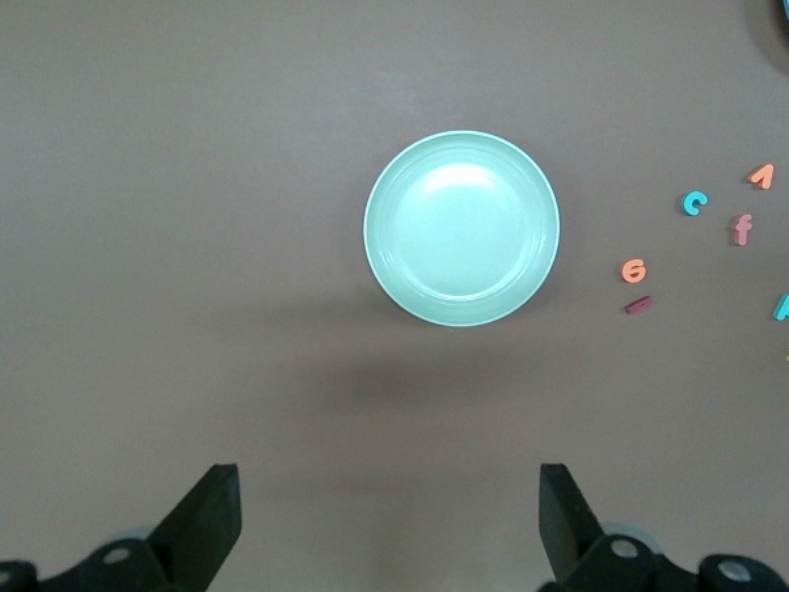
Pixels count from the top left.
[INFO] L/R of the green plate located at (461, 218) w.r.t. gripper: right
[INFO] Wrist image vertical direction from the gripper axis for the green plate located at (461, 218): up
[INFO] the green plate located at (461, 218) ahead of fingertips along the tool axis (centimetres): 37.6
